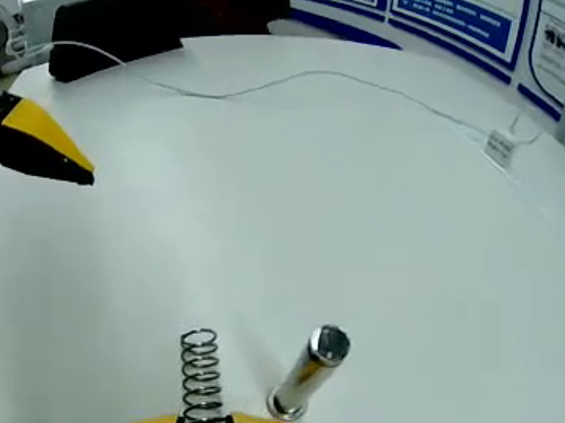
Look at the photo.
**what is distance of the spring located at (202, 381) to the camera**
Looks like 12.0 centimeters.

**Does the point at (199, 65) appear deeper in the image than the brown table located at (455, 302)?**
I don't see the brown table anywhere in the frame.

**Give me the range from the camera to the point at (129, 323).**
It's about 13.4 centimeters away.

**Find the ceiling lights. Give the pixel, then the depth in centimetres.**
I don't see any ceiling lights in this image.

